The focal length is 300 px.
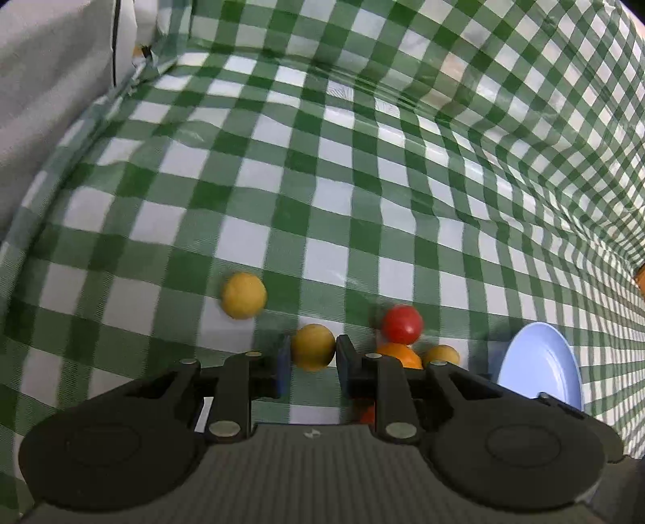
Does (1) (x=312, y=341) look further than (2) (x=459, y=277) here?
No

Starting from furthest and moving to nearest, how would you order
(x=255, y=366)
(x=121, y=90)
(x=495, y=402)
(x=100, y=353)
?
(x=121, y=90) → (x=100, y=353) → (x=255, y=366) → (x=495, y=402)

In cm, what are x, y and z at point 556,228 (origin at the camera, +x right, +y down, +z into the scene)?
(40.2, -6.7, 37.4)

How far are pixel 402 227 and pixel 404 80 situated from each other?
0.704 feet

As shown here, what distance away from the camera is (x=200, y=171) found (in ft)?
0.686

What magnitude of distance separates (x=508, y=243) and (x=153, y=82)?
0.445 metres

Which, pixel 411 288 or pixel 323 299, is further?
pixel 411 288

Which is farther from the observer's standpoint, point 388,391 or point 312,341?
point 312,341

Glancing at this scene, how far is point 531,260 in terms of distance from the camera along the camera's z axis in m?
0.318

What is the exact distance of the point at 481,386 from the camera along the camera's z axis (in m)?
0.075

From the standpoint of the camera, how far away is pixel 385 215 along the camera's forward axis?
253 millimetres

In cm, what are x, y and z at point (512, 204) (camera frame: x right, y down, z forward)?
(27.8, -9.0, 34.8)

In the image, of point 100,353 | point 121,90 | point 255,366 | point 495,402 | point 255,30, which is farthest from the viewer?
point 255,30

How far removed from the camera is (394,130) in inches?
12.39

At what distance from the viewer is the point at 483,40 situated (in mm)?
249

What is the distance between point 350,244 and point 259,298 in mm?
92

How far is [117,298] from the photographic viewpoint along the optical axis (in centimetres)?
15.5

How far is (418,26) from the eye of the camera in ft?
0.829

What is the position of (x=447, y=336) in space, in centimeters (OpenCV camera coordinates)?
(11.3, 5.8, 23.4)

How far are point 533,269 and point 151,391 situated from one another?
41.0 cm

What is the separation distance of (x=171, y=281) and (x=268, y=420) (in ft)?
0.344

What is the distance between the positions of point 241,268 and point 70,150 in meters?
0.167

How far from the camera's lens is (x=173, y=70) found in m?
0.252
